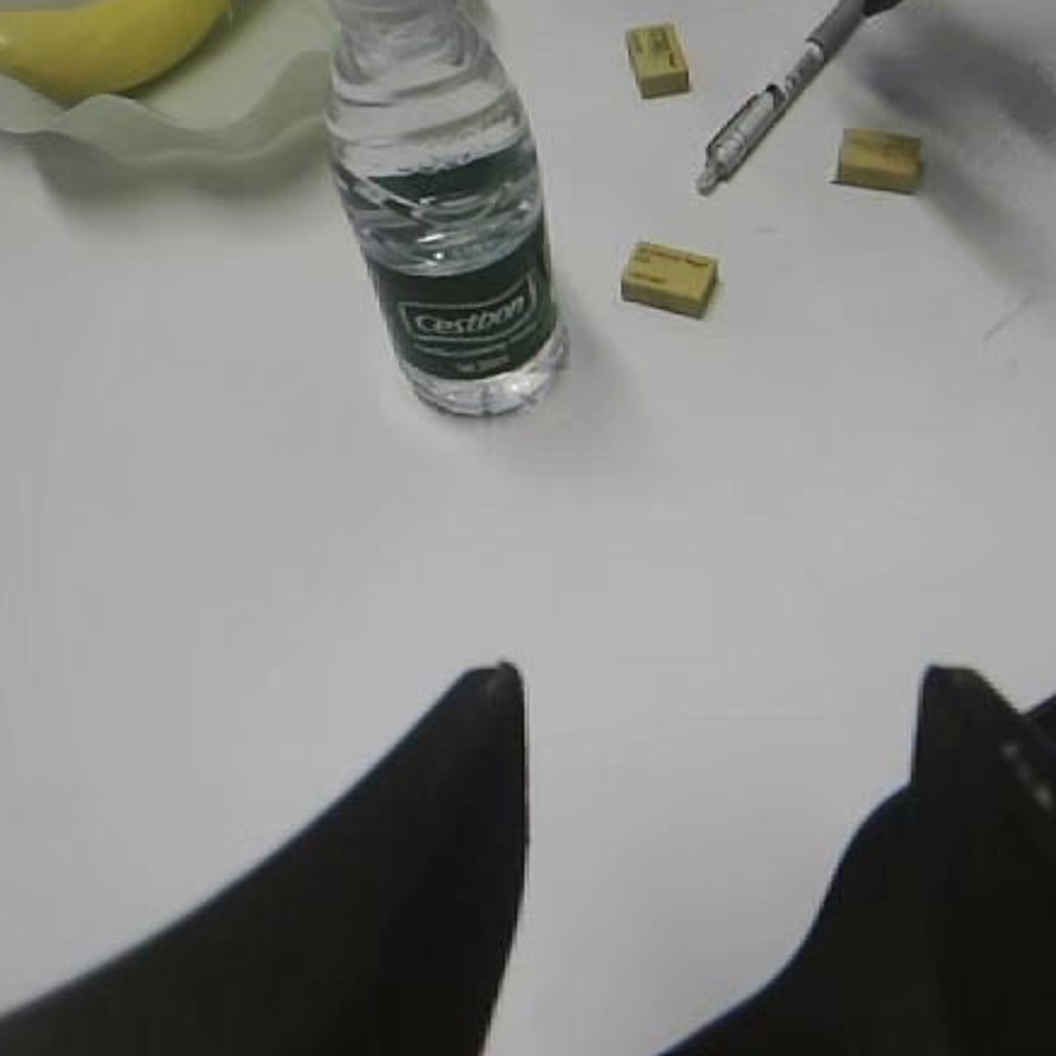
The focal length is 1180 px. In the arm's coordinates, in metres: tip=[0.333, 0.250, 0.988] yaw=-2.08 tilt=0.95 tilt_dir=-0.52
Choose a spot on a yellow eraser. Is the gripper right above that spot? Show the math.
Yellow eraser: at (665, 276)
Going straight down, the gripper lands at: (692, 1046)
Gap right in the picture ≈ -0.011 m
Gap up in the picture ≈ 0.251 m
Picture right, in the arm's axes = (cos(yaw), sin(yaw)) = (cos(-2.08), sin(-2.08)) = (-0.487, -0.873)
Picture up, in the arm's axes = (-sin(yaw), cos(yaw)) = (0.873, -0.487)
Move = gap right × picture right + gap up × picture up = -0.011 × (-0.487, -0.873) + 0.251 × (0.873, -0.487) = (0.224, -0.113) m
New position = tip + move = (0.333, 0.250) + (0.224, -0.113) = (0.557, 0.137) m
Distance to move = √(0.224² + (-0.113)²) = 0.251 m
Lined up (within 0.02 m)? 0.251 ≥ 0.02, so no
